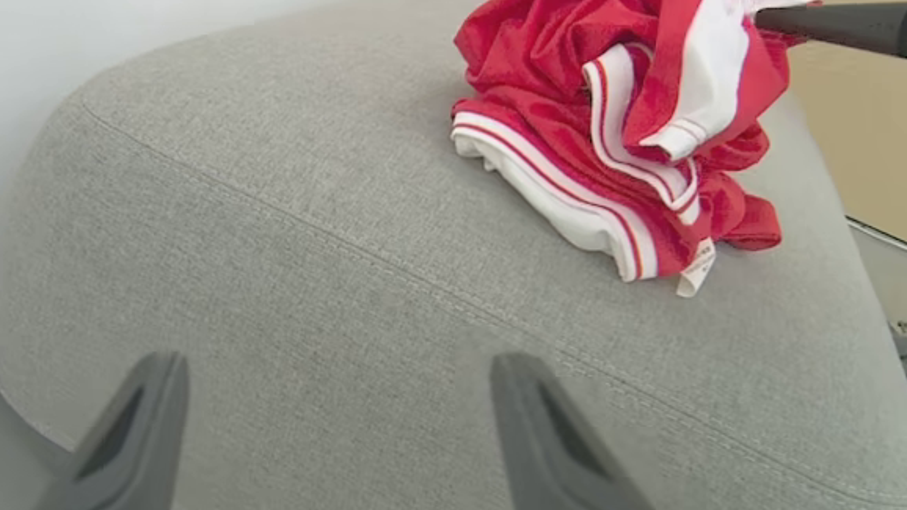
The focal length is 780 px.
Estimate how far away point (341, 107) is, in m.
0.451
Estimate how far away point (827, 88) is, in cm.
152.1
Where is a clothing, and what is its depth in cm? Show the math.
Position in the image: (623, 63)
Endpoints: (467, 73), (757, 117)
Size in pixels = √((757 − 467)² + (117 − 73)²) = 293 px
Actual size ≈ 15.1 cm
Distance = focal length × actual size ÷ size in pixels = 780 × 15.1 ÷ 293 = 40.2 cm
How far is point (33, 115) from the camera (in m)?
0.567
